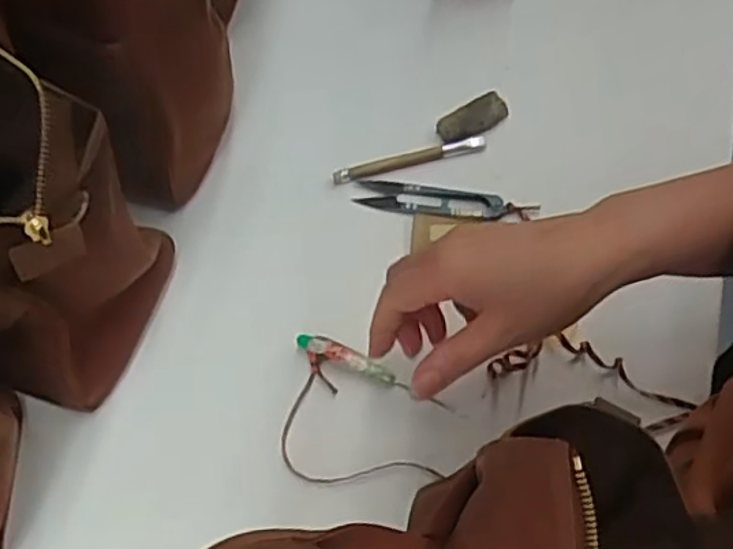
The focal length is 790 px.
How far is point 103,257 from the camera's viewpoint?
46.6cm

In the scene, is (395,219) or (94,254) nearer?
(94,254)

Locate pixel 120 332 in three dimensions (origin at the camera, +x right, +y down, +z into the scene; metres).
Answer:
(-0.150, 0.038, 0.497)

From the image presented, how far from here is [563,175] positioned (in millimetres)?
579

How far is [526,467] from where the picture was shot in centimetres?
28.3

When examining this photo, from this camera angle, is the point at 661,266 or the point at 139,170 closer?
the point at 661,266

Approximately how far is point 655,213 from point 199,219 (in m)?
0.32

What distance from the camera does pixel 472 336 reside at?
39.8 cm

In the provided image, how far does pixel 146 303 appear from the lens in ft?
1.68

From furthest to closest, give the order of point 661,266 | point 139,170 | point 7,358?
point 139,170 > point 7,358 > point 661,266

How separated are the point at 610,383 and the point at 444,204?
16.8 centimetres

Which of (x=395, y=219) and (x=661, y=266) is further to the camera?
(x=395, y=219)

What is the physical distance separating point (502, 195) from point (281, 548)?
0.33 meters

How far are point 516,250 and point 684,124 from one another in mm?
313

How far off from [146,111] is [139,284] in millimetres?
103

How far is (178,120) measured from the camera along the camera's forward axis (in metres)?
0.52

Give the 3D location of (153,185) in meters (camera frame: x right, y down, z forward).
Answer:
(-0.140, -0.056, 0.553)

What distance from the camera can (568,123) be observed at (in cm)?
60.5

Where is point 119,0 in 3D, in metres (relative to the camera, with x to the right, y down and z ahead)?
(-0.123, -0.134, 0.433)

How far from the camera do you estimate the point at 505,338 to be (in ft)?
1.28

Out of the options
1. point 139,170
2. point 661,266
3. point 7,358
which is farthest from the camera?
point 139,170

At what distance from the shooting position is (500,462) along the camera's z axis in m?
0.29

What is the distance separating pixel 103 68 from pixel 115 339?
0.15 m
